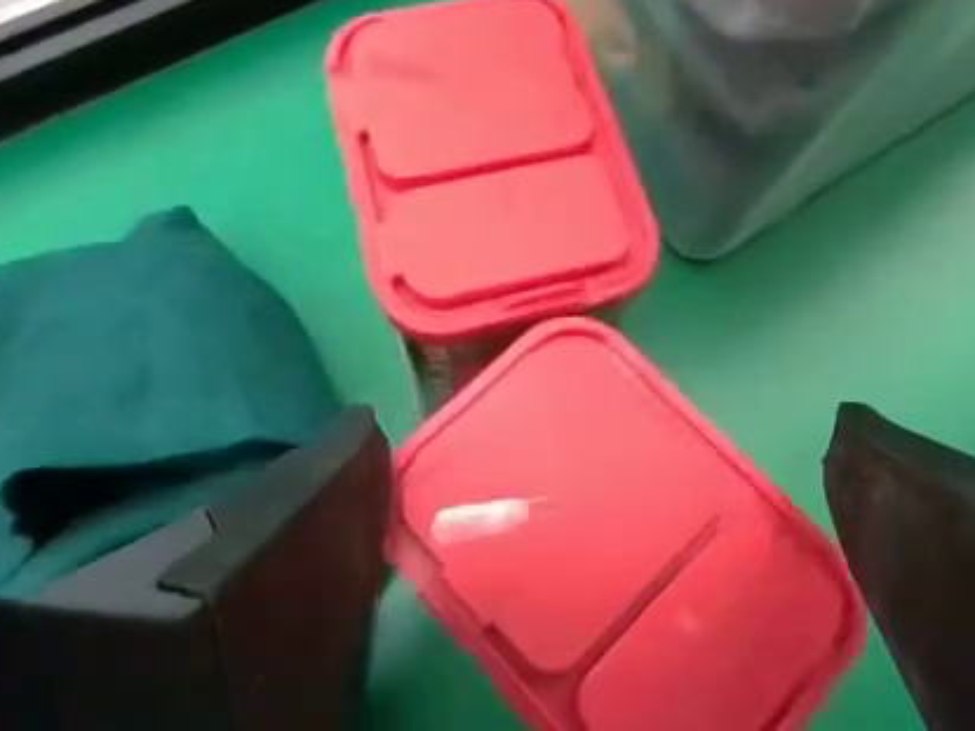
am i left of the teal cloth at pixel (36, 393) no
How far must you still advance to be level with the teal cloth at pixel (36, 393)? 0.035 m
